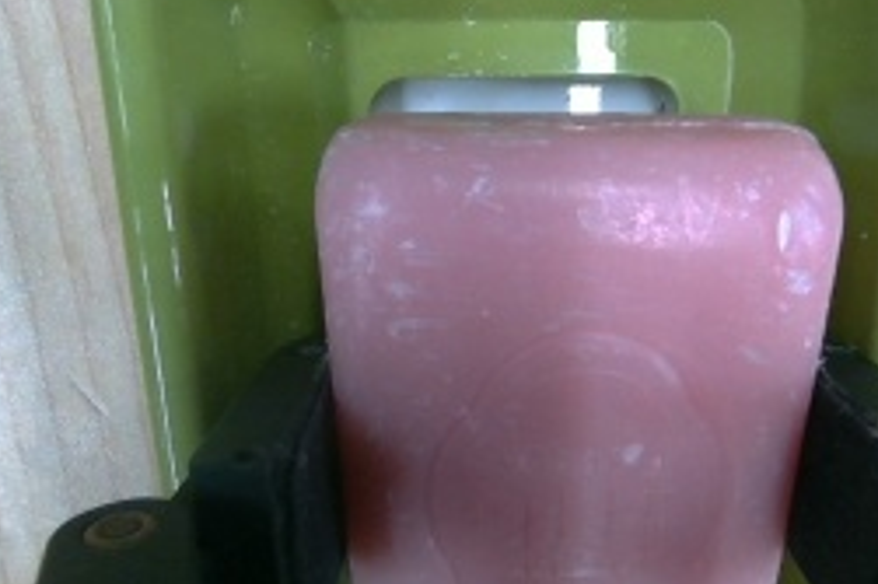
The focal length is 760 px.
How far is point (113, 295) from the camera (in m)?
0.117
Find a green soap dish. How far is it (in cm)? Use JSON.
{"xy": [257, 36], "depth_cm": 9.1}
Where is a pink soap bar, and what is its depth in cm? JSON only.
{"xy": [575, 264], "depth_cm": 6.5}
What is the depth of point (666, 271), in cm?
6.6
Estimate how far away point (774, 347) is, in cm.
6.9
